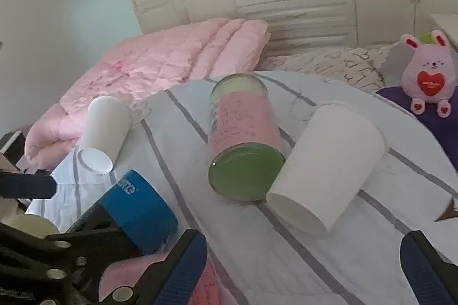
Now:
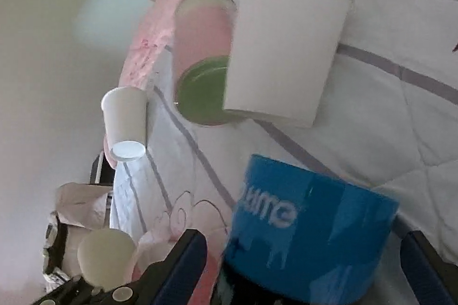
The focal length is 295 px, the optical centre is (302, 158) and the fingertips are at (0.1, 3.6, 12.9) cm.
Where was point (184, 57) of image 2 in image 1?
[235, 131]
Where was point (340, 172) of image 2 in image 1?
[338, 276]
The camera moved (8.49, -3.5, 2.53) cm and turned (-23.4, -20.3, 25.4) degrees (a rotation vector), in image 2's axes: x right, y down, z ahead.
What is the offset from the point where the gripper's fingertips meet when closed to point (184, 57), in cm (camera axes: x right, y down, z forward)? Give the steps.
In image 1: (235, 131)
Lens distortion: too large to triangulate
Depth ≈ 18.4 cm
Right of the camera ≈ -8.1 cm
Down from the camera ≈ -7.0 cm
Offset = (right, down, depth) − fingertips = (-8.1, -7.0, 18.4) − (0.1, 3.6, 12.9) = (-8.2, -10.6, 5.5) cm
If I closed now, would that point be between the fingertips? no
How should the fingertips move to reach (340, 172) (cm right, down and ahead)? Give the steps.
In image 1: (338, 276)
Lens distortion: small
With the camera's turn undone = (338, 276) rotated by (23.4, 20.3, -25.4) degrees = (471, 106)
Parallax in x = 471 − 340 = 131 px
Pixels from centre = 471 − 302 = 169 px
Depth = (focal length × move right − pixels from centre × move ahead) ÷ parallax = (295 × 8.49 − 169 × 2.53) ÷ 131 = (2504.55 − 427.57) ÷ 131 = 2076.98 ÷ 131 = 15.9 cm
Right of the camera = (x − centre x) × depth ÷ focal length = (340 − 302) × 15.9 ÷ 295 = 2.0 cm
Down from the camera = (y − centre y) × depth ÷ focal length = (172 − 158) × 15.9 ÷ 295 = 0.8 cm
Offset = (right, down, depth) − fingertips = (2.0, 0.8, 15.9) − (0.1, 3.6, 12.9) = (1.9, -2.8, 3.0) cm
If I closed now, would that point be between the fingertips? no
